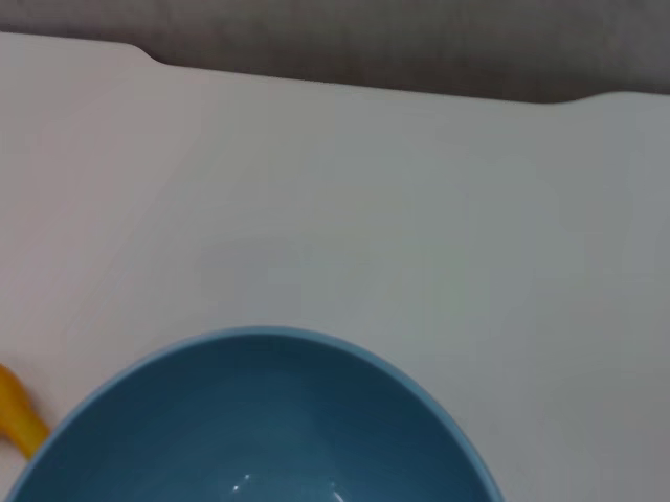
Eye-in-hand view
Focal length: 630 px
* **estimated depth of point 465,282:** 35 cm
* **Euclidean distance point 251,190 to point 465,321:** 17 cm
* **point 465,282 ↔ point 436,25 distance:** 22 cm
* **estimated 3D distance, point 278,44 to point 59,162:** 20 cm
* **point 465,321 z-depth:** 34 cm
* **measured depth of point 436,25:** 47 cm
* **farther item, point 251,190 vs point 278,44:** point 278,44
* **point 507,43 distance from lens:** 46 cm
